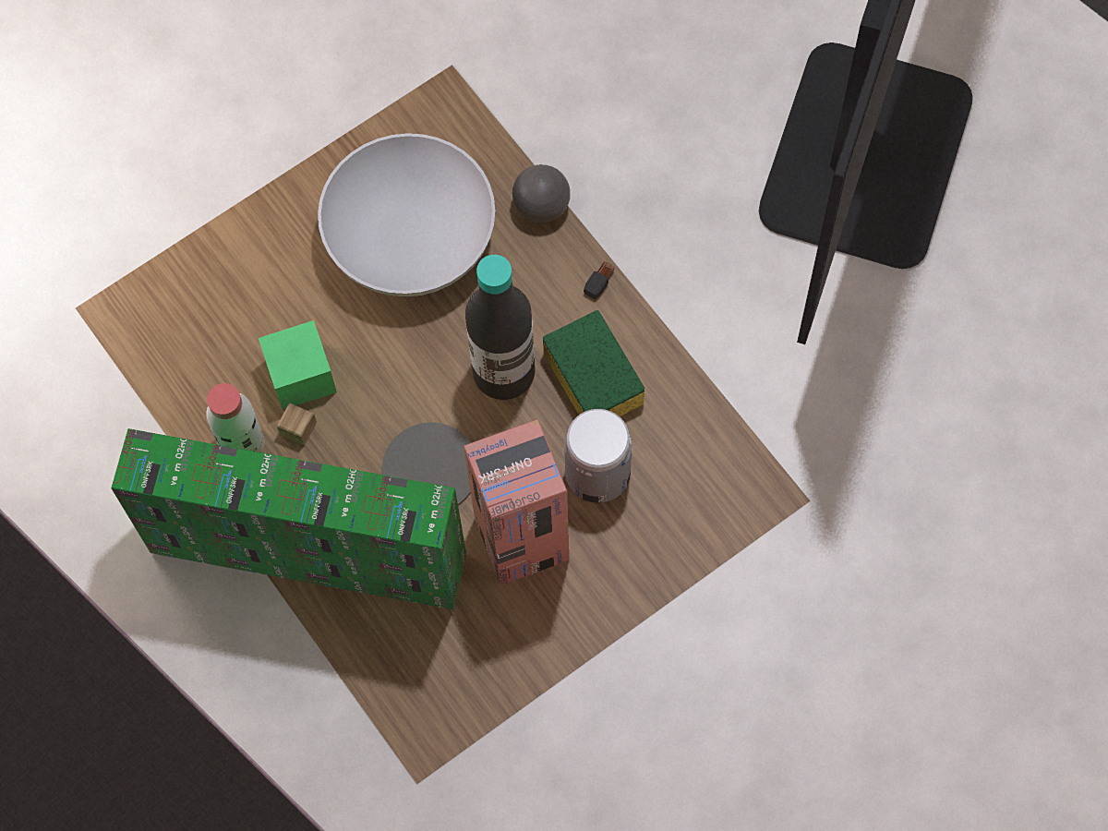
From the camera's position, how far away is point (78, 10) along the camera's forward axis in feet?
7.603

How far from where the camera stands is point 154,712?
9.796 ft

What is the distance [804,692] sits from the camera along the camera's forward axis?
2.051 m

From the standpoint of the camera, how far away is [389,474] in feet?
6.977

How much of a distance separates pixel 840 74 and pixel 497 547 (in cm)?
63.6

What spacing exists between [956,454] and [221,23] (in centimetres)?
86.1

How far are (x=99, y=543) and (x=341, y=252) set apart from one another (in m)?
0.361

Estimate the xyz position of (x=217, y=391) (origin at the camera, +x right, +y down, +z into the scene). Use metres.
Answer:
(-0.304, -0.022, 2.037)

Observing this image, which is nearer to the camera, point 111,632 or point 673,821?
point 673,821

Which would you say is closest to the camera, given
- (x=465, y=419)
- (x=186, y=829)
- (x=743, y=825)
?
(x=743, y=825)

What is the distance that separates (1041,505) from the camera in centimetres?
211.1

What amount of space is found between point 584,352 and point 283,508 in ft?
1.179

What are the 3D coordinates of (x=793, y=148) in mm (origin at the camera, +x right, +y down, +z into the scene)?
(237, -265, 2237)

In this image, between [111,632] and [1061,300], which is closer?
[1061,300]

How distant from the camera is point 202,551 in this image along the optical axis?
206.5cm

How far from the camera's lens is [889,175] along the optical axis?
7.298ft

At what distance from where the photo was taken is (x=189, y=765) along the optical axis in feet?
9.709
